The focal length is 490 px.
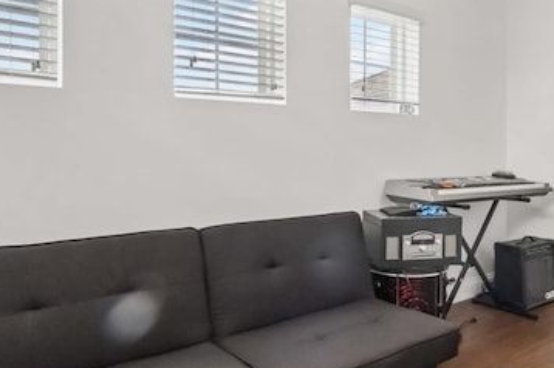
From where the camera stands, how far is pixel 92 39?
2.23 meters

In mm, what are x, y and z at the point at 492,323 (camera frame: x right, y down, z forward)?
(1496, 966, 3269)

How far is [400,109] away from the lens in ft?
11.0

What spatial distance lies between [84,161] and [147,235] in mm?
442

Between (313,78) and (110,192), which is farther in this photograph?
(313,78)

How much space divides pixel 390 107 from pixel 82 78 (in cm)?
197

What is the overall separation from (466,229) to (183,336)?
254 centimetres

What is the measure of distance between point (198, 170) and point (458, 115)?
2229mm

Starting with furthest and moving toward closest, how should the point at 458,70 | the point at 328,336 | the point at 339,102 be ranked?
1. the point at 458,70
2. the point at 339,102
3. the point at 328,336

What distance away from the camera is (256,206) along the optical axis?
2.71 metres

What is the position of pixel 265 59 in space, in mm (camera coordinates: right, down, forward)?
(-57, -701, 2744)

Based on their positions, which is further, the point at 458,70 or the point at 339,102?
the point at 458,70

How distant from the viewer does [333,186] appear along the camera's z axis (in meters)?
3.01

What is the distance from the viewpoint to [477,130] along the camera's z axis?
386 cm

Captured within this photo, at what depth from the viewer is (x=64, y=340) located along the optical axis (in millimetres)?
1873

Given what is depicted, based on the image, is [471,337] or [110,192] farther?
[471,337]

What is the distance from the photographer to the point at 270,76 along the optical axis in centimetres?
277

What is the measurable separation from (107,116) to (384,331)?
5.13 feet

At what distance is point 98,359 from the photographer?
192 centimetres

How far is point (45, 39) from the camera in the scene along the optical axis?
7.17 feet

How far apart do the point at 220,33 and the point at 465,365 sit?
2255 millimetres

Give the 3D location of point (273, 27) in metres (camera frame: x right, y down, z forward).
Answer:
(-0.01, -0.89, 2.77)

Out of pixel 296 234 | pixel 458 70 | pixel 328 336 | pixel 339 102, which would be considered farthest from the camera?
pixel 458 70
